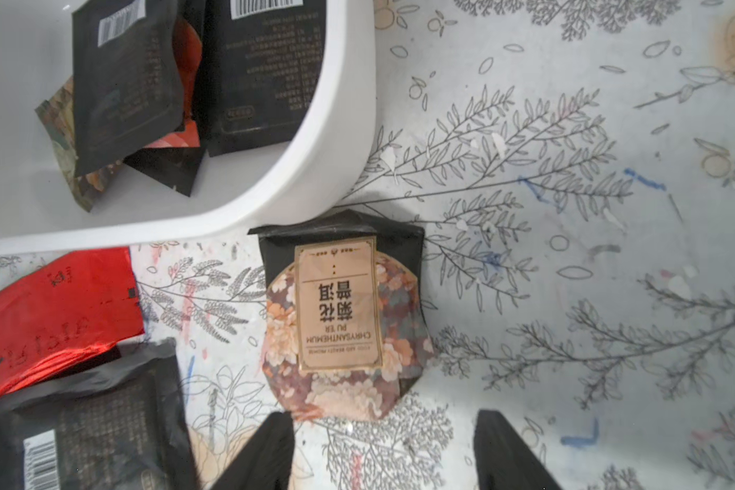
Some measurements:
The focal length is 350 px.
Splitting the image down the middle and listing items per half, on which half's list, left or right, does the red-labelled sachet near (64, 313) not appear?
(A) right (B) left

A

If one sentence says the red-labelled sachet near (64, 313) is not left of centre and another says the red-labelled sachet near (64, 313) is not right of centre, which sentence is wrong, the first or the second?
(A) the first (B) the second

A

